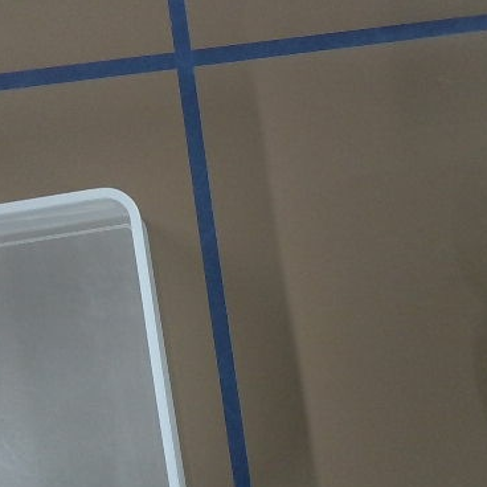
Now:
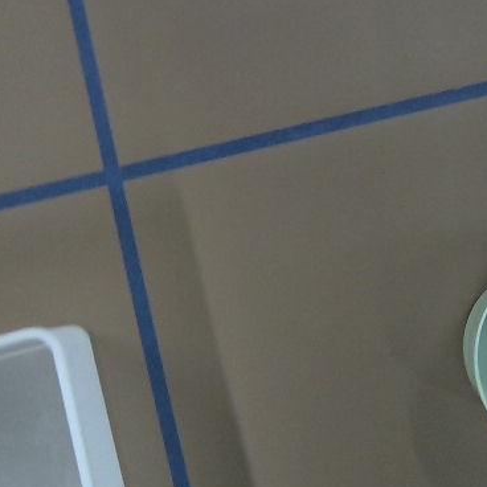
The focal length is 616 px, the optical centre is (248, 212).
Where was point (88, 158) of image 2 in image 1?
[158, 38]
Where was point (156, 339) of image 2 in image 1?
[215, 236]
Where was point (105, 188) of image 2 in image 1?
[174, 71]
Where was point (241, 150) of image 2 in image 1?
[323, 46]
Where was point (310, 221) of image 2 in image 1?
[389, 130]
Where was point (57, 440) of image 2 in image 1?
[102, 329]
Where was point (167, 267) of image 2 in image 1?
[233, 162]
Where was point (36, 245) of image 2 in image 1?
[97, 123]
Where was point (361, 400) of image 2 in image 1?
[424, 323]
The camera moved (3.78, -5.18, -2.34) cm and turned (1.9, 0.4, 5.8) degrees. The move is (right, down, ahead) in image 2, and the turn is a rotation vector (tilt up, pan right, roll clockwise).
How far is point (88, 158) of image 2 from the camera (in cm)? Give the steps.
Match in image 1: (158, 38)
Lens distortion: small
With the camera's turn undone = (158, 38) rotated by (-1.9, -0.4, -5.8) degrees = (138, 70)
Parallax in y = 70 − 158 = -88 px
Pixels from centre = 70 − 212 = -142 px
Depth = (focal length × move down − pixels from centre × move ahead) ÷ parallax = (616 × (-5.18) − (-142) × (-2.34)) ÷ (-88) = (-3190.88 − 332.28) ÷ (-88) = -3523.16 ÷ (-88) = 40.0 cm
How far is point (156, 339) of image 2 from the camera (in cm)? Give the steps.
Match in image 1: (215, 236)
Lens distortion: small
With the camera's turn undone = (215, 236) rotated by (-1.9, -0.4, -5.8) degrees = (214, 260)
Parallax in y = 260 − 339 = -79 px
Pixels from centre = 260 − 212 = 48 px
Depth = (focal length × move down − pixels from centre × move ahead) ÷ parallax = (616 × (-5.18) − 48 × (-2.34)) ÷ (-79) = (-3190.88 − (-112.32)) ÷ (-79) = -3078.56 ÷ (-79) = 39.0 cm
